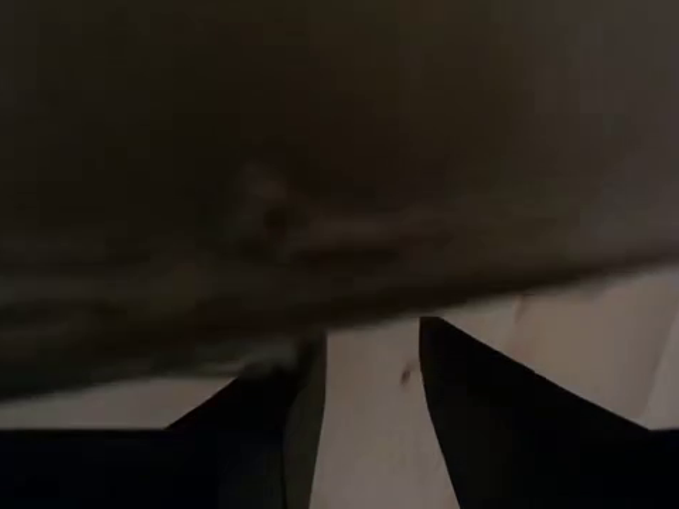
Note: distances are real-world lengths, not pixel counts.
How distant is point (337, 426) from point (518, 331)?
3.86 inches

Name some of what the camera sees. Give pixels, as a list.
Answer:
- box wall (304, 170)

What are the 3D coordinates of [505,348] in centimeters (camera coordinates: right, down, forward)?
(7.9, 4.5, 21.8)

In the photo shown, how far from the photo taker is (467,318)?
8.29 inches

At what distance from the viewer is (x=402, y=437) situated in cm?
20.1

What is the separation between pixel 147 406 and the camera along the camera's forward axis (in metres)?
0.168

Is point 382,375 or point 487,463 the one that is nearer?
point 487,463

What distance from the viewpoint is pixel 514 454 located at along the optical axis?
6.4 cm

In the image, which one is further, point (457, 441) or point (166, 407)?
point (166, 407)

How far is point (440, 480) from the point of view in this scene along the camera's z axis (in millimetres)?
205

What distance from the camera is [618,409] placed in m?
0.237

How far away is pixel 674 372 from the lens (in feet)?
0.820

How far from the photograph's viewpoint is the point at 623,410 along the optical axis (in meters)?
0.238

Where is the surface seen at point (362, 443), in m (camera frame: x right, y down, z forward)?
(0.010, 0.081, 0.195)

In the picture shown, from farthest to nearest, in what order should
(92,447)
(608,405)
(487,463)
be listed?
1. (608,405)
2. (487,463)
3. (92,447)

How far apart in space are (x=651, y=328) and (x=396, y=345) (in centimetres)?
14.8

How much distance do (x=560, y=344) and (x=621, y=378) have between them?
0.045 metres
